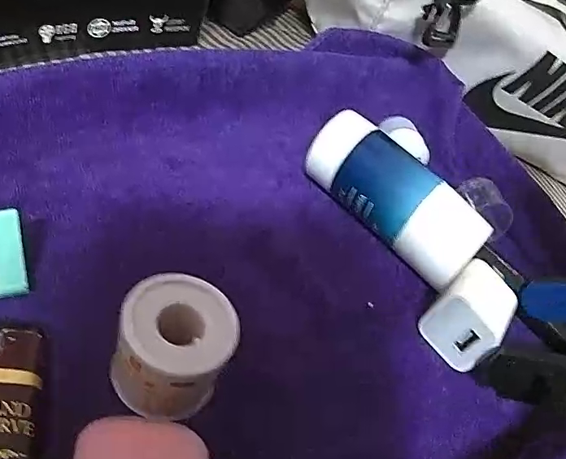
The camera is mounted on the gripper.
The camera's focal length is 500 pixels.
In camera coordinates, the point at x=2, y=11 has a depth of 20.3 cm.
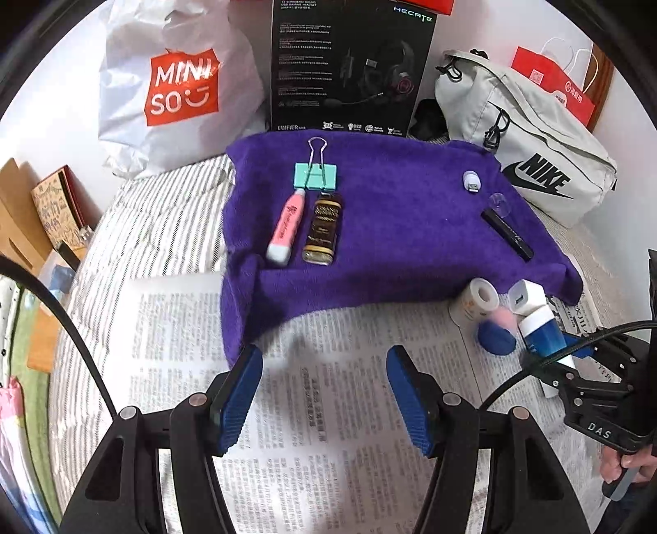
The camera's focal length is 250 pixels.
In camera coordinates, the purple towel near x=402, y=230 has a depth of 21.8 cm.
